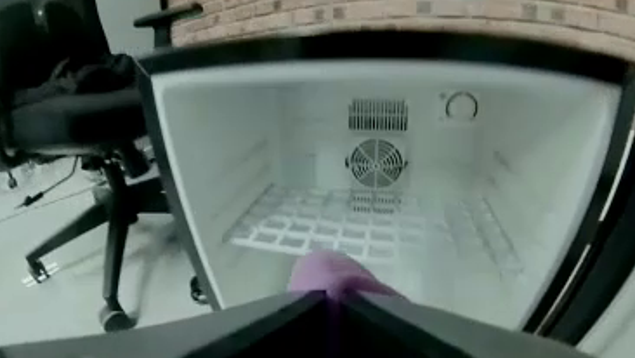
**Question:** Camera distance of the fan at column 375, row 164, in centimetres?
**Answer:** about 40.6 centimetres

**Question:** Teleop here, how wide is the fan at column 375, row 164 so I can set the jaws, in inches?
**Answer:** about 3.3 inches

